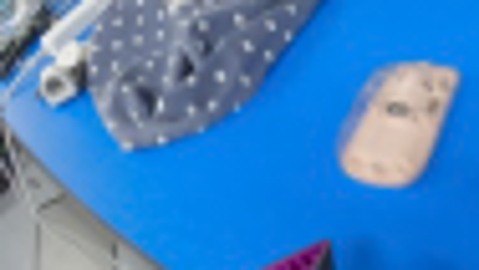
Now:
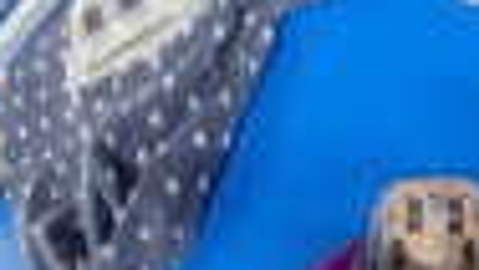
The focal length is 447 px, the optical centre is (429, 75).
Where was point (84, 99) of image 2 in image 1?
[182, 10]
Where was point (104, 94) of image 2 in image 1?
[199, 6]
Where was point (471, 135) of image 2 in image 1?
[462, 33]
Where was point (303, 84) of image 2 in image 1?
[346, 13]
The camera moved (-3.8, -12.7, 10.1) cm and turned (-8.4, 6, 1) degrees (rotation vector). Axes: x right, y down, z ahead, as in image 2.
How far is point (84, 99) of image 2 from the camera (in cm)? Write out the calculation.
In image 1: (182, 10)
Lens distortion: too large to triangulate
Depth ≈ 23.6 cm
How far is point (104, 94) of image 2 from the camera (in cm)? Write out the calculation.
In image 1: (199, 6)
Lens distortion: too large to triangulate
Depth ≈ 24.3 cm
